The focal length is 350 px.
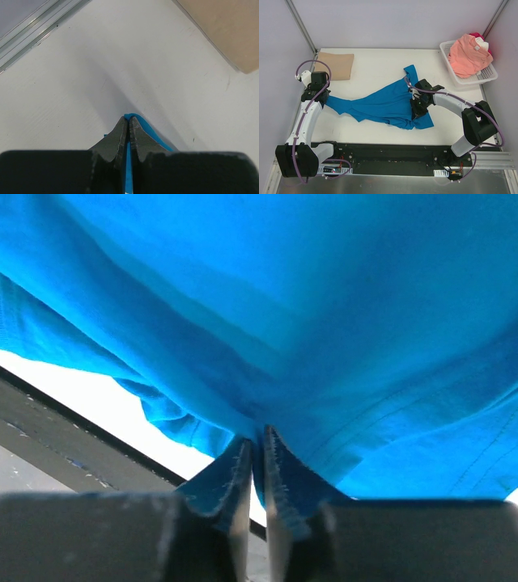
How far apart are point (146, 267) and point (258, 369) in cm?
5.8

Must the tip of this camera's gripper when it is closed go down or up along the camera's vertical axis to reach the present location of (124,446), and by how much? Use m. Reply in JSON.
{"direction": "down", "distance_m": 0.028}

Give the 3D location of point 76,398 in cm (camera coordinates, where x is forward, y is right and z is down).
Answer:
(25.2, -13.2, 0.8)

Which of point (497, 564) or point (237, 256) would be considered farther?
point (237, 256)

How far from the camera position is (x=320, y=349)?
0.13 m

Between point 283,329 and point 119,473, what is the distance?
0.802 ft

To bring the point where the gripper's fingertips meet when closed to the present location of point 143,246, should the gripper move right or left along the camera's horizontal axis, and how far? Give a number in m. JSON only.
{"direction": "left", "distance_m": 0.042}

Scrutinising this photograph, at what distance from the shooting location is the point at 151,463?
27.7cm

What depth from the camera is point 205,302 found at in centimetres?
13.5

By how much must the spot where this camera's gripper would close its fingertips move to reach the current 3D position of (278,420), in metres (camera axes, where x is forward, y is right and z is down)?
(0.000, 0.009, -0.005)

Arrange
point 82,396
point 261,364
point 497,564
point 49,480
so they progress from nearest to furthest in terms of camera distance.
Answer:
point 497,564 < point 261,364 < point 82,396 < point 49,480

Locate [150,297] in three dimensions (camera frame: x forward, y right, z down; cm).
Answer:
(14.1, -4.4, -3.7)

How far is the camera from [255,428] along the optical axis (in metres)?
0.15

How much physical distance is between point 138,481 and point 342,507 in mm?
303

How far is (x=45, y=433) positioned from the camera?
318 mm

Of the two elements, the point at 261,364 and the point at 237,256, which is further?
the point at 261,364

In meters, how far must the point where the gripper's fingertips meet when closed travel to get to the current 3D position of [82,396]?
0.16

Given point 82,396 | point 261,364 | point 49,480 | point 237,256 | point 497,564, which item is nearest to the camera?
point 497,564

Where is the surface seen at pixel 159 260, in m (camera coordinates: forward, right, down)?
(0.130, -0.037, -0.047)

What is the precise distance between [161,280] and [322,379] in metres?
0.07

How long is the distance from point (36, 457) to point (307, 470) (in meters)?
0.36

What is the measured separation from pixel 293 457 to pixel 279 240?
0.07 metres

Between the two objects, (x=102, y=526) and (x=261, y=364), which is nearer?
(x=102, y=526)

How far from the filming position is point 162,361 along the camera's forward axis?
0.15 metres

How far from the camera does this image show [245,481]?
0.09 m

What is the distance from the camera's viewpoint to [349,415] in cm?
13.9

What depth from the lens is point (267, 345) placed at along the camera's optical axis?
0.14 meters
